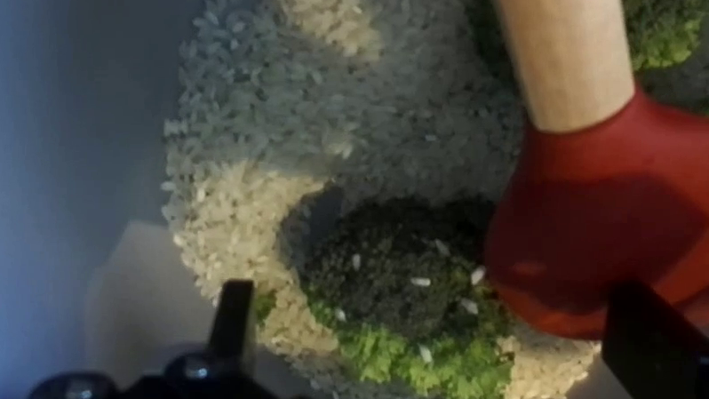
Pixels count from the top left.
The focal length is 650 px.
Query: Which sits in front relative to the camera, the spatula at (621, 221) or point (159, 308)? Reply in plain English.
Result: Of the spatula at (621, 221) and point (159, 308), the lower depth value goes to the spatula at (621, 221).
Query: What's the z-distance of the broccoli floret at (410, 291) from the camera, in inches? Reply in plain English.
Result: The distance from the camera to the broccoli floret at (410, 291) is 6.8 inches.
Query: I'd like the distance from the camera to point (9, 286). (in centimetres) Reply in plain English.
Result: From the lens, point (9, 286) is about 10.8 centimetres away.
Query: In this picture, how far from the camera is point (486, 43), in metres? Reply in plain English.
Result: From where the picture was taken, point (486, 43) is about 0.180 metres away.
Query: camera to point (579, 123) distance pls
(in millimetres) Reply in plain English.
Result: Point (579, 123) lies at roughly 131 millimetres from the camera.
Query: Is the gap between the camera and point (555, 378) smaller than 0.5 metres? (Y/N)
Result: Y
